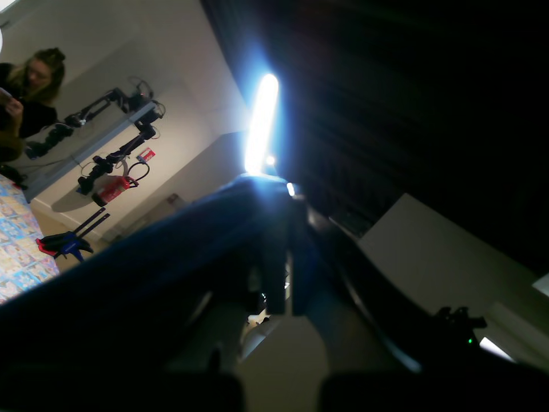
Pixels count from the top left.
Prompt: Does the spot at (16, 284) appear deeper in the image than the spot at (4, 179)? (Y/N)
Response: N

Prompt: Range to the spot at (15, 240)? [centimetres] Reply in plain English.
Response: In camera coordinates, the spot at (15, 240) has a depth of 98.6 cm.

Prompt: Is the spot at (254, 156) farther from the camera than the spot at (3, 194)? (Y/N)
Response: N

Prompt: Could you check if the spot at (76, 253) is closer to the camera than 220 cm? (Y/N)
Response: Y

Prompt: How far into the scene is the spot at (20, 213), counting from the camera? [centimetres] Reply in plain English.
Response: The spot at (20, 213) is at a depth of 113.7 cm.

